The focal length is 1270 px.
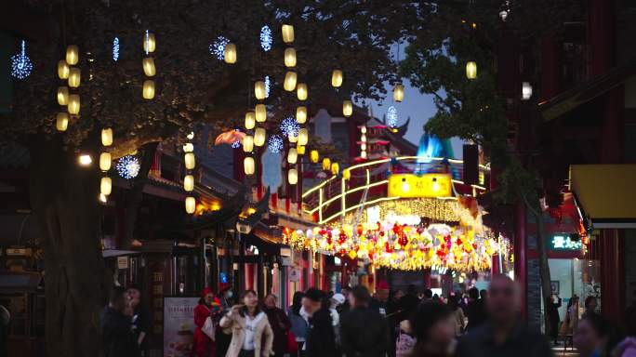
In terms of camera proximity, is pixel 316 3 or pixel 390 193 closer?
pixel 316 3

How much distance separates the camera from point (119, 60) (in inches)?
863

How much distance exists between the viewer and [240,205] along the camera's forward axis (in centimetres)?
3516

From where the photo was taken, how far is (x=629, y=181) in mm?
18406

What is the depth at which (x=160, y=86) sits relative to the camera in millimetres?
21984

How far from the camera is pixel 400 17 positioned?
22.2 m

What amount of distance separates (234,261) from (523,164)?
1341 centimetres

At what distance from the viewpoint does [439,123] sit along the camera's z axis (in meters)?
32.9

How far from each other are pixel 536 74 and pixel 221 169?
21299 millimetres

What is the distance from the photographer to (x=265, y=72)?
71.4 ft

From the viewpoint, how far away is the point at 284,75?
859 inches

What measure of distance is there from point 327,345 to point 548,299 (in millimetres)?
13692

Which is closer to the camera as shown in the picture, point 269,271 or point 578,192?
point 578,192

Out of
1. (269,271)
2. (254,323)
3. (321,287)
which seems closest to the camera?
(254,323)

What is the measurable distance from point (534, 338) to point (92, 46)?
15.2 meters

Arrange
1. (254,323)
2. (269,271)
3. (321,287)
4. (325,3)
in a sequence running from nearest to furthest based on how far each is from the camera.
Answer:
(254,323), (325,3), (269,271), (321,287)

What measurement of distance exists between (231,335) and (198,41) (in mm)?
4851

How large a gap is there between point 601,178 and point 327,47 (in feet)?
18.1

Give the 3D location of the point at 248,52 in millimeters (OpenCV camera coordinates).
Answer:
(-1145, -2083, 21047)

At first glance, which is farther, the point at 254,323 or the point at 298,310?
the point at 298,310

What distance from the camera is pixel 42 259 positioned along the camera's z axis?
90.2 feet

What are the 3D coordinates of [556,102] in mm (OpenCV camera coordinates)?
(3614, -1148, 19297)

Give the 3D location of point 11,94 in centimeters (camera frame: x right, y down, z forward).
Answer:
(-515, -141, 2139)
